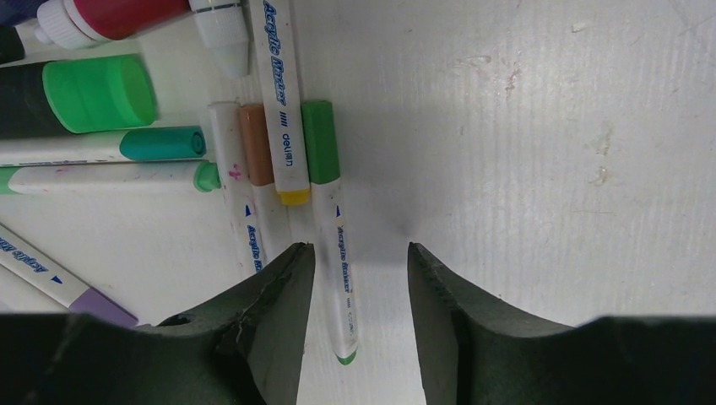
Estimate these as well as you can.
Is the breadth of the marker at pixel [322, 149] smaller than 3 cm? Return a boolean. true
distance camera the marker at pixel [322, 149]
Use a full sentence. Seen from the camera, the marker at pixel [322, 149] lies at a depth of 14.0 cm.
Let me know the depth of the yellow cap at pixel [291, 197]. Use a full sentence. In this image, the depth of the yellow cap at pixel [291, 197] is roughly 14.5 cm.
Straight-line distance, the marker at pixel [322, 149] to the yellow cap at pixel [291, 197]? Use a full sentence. distance from the marker at pixel [322, 149] to the yellow cap at pixel [291, 197] is roughly 2.3 cm
